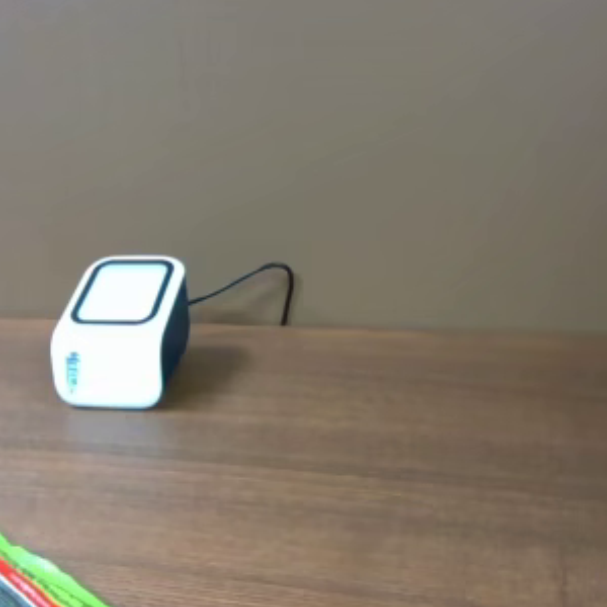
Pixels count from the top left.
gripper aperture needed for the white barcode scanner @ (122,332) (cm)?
It measures about 10.5 cm.

